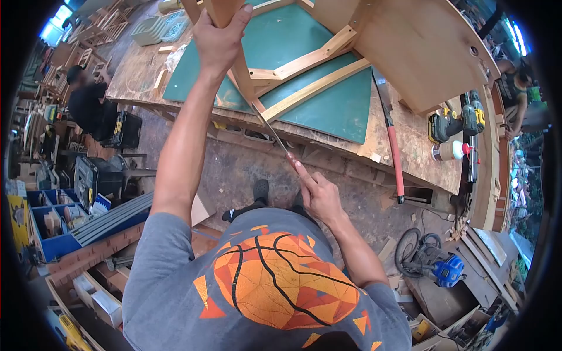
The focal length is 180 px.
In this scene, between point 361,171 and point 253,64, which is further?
point 361,171

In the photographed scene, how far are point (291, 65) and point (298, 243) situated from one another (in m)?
0.461

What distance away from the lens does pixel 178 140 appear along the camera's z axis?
243 millimetres

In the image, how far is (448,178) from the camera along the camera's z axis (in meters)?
0.550

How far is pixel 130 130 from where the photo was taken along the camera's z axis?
1.152m

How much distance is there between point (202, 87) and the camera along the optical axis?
0.740 ft

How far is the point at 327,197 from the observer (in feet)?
1.253

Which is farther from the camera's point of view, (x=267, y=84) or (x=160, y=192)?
(x=267, y=84)

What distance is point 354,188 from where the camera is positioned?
1401 millimetres

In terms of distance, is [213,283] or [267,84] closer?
[213,283]

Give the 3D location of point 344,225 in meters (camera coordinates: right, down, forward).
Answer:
(0.146, 0.121, 0.384)

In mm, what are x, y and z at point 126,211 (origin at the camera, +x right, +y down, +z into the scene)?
(-1033, 263, 850)

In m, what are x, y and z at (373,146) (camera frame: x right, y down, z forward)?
(0.303, -0.084, 0.534)

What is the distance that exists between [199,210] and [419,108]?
4.390 ft

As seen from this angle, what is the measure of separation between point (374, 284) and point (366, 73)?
2.020ft

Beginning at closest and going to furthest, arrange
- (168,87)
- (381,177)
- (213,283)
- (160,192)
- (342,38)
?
(213,283), (160,192), (342,38), (168,87), (381,177)

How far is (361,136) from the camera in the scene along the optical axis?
494 mm

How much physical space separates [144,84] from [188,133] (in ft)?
1.898

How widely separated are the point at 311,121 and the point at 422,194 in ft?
4.695

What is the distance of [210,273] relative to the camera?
0.611ft

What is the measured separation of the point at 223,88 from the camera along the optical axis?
0.480 metres

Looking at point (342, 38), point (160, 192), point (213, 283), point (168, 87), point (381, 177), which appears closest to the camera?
point (213, 283)

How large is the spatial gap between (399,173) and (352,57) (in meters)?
0.429
